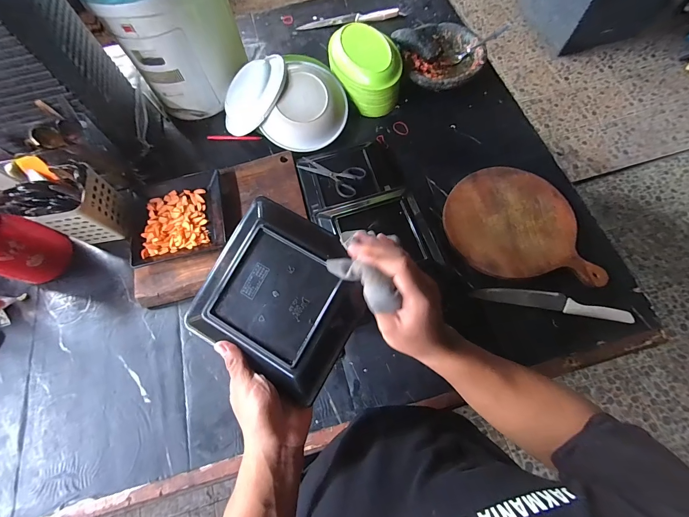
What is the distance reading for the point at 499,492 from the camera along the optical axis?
0.24 m

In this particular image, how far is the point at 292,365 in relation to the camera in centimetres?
35.3

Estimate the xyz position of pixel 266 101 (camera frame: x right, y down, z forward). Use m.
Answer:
(-0.180, -0.360, 0.713)

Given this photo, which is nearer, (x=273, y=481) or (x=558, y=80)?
(x=273, y=481)

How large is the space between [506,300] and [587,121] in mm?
1752

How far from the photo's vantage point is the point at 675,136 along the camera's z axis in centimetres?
166.6

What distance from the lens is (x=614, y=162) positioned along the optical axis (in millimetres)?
1631

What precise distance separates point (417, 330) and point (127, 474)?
0.57m

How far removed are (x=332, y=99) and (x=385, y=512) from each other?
761 millimetres

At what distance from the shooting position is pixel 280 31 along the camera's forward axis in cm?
93.6

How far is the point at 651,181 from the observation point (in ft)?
5.16

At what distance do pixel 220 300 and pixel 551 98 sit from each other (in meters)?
2.22

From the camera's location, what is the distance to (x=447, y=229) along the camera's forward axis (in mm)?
659

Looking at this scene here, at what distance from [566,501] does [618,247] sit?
1688 millimetres

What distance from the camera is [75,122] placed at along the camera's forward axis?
638 mm

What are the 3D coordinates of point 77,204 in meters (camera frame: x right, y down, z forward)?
(-0.488, -0.099, 0.567)

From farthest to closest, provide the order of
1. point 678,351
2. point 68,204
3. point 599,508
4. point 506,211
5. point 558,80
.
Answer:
point 558,80 > point 678,351 > point 506,211 > point 68,204 > point 599,508

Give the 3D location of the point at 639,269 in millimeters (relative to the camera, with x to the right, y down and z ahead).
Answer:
(1380, 51, 1451)

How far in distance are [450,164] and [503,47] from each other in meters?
1.84

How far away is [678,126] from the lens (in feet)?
5.56

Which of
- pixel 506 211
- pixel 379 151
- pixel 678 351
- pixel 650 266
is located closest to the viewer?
pixel 506 211

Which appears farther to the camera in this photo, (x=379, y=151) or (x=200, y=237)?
(x=379, y=151)

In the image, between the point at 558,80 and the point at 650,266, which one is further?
the point at 558,80
